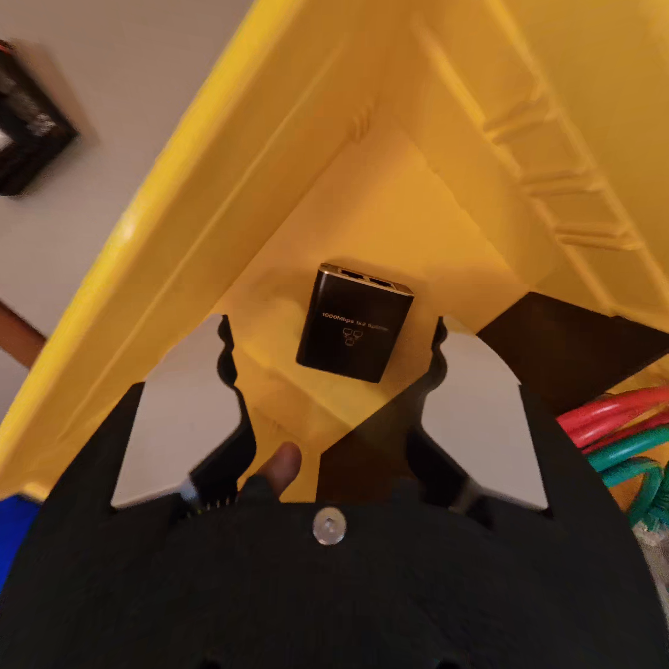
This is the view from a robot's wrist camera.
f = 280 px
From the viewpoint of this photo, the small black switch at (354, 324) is fifteen centimetres away.
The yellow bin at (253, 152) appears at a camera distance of seven centimetres.
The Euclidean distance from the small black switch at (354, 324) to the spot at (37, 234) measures eighteen centimetres.
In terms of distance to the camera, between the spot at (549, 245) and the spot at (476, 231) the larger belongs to the spot at (476, 231).
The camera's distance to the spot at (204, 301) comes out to fourteen centimetres.
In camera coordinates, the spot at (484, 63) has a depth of eight centimetres.
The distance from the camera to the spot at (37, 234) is sixteen centimetres.
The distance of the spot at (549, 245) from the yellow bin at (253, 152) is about twelve centimetres.
